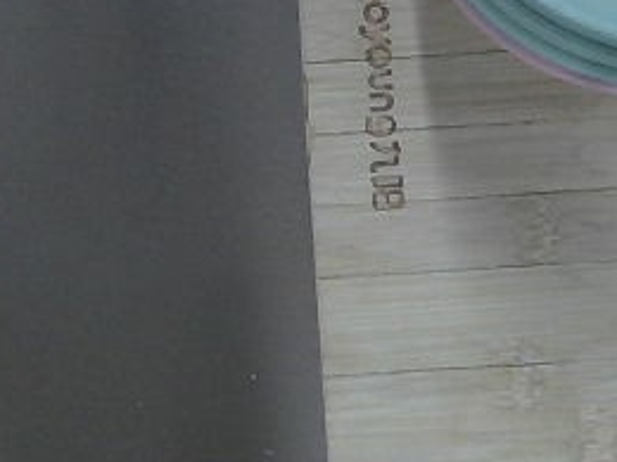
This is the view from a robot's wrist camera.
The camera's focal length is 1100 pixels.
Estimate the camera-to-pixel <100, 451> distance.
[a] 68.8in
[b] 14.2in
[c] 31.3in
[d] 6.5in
b
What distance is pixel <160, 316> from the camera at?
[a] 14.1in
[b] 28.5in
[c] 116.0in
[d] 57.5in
a
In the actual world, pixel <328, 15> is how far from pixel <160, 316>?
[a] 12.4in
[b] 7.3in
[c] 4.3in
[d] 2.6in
c
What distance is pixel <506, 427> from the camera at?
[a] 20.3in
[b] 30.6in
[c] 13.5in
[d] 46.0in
c
